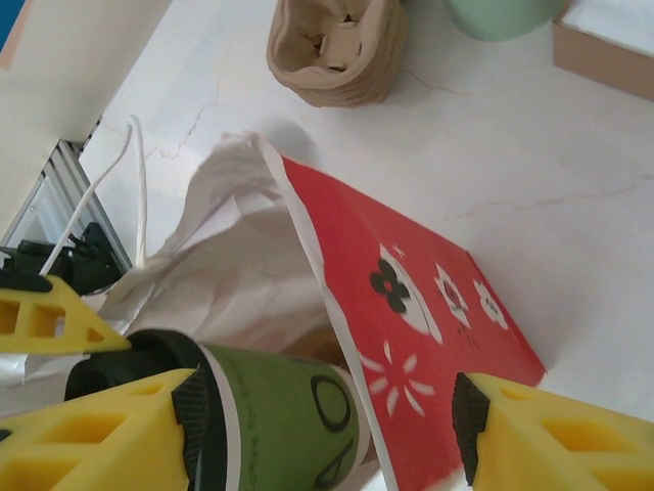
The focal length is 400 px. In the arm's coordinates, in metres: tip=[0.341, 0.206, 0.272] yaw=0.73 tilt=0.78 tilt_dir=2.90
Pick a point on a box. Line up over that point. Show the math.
Box: pixel (582, 53)
Going straight down, the gripper lands at: (362, 378)
Error right in the image: about 0.078 m
Error up in the image: about 0.197 m
Image right, in the arm's axes = (cos(yaw), sin(yaw)) = (cos(0.73), sin(0.73)) = (0.745, 0.667)
Image up, in the arm's axes = (-sin(yaw), cos(yaw)) = (-0.667, 0.745)
Move = error right * image right + error up * image up = 0.078 * (0.745, 0.667) + 0.197 * (-0.667, 0.745) = (-0.073, 0.199) m
Target = tip + move = (0.341, 0.206) + (-0.073, 0.199) = (0.268, 0.405) m
Distance to move = sqrt((-0.073)^2 + 0.199^2) = 0.212 m
Lined up to begin with (within 0.02 m)? 0.212 >= 0.02, so no
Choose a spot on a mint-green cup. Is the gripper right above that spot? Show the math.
Mint-green cup: pixel (482, 19)
Going straight down, the gripper lands at: (362, 378)
Error right in the image: about 0.014 m
Error up in the image: about 0.248 m
Image right, in the arm's axes = (cos(yaw), sin(yaw)) = (cos(0.73), sin(0.73)) = (0.745, 0.667)
Image up, in the arm's axes = (-sin(yaw), cos(yaw)) = (-0.667, 0.745)
Move = error right * image right + error up * image up = 0.014 * (0.745, 0.667) + 0.248 * (-0.667, 0.745) = (-0.155, 0.194) m
Target = tip + move = (0.341, 0.206) + (-0.155, 0.194) = (0.186, 0.400) m
Distance to move = sqrt((-0.155)^2 + 0.194^2) = 0.248 m
Lined up (within 0.02 m)? 0.248 >= 0.02, so no
